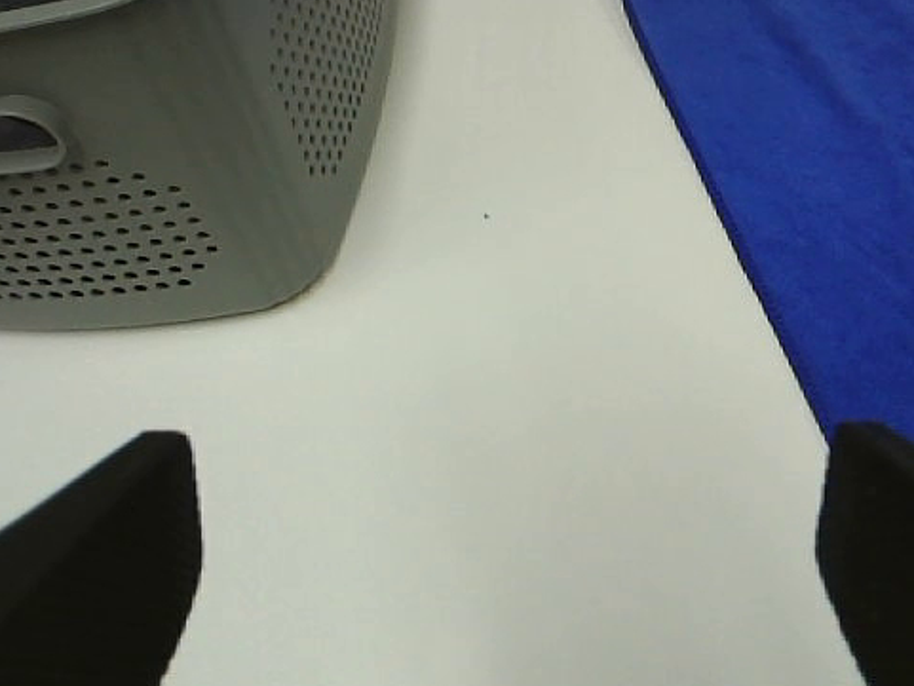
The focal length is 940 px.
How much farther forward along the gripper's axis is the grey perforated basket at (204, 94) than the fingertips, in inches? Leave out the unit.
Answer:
10.0
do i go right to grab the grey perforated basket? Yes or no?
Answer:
no
